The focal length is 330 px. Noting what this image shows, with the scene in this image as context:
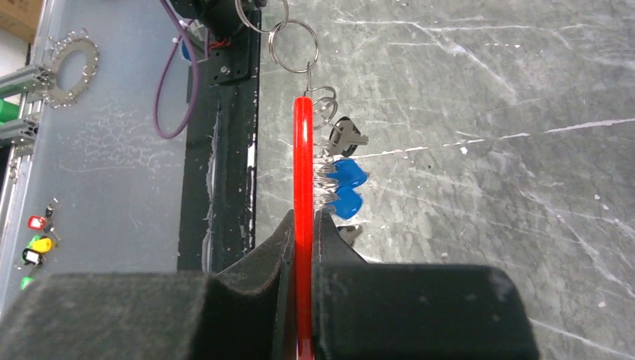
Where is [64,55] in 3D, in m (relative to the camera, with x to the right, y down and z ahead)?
(-0.533, -0.252, 0.662)

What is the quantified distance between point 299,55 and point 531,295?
0.390m

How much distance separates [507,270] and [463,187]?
8.8 cm

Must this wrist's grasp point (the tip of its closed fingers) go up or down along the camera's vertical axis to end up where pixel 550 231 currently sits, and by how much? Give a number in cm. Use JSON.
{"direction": "down", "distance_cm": 3.1}

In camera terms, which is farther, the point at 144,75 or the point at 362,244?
the point at 144,75

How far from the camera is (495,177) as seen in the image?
0.329 m

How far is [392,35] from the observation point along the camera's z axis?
0.406m

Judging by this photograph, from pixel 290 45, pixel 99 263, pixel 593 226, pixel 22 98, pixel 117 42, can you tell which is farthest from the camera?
pixel 22 98

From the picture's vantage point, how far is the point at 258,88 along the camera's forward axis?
1.529 feet

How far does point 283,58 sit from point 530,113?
31.7cm

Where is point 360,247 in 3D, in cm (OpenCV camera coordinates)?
(4.1, 7.7, 36.2)

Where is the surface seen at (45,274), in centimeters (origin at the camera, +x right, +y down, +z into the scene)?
(-46.6, 16.0, 53.8)

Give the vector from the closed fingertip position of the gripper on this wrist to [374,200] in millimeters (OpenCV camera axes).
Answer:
(64, 6, 219)

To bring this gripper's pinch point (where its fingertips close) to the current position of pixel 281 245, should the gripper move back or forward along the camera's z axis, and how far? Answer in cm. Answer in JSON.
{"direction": "back", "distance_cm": 4.9}

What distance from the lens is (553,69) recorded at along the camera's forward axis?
1.089ft

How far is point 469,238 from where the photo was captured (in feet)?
1.068

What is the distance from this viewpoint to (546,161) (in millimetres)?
316

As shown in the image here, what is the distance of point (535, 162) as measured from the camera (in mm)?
319

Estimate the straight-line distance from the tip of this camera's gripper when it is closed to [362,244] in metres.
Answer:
0.225

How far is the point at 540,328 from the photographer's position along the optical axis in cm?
28.9

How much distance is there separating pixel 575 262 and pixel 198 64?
1.781 ft

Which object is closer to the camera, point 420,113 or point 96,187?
point 420,113

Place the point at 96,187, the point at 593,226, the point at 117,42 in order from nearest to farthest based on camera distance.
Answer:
the point at 593,226 → the point at 96,187 → the point at 117,42

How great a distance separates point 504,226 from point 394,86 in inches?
7.76

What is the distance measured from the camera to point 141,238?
0.476 meters

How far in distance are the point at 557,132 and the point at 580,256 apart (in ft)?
0.390

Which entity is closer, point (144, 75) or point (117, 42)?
point (144, 75)
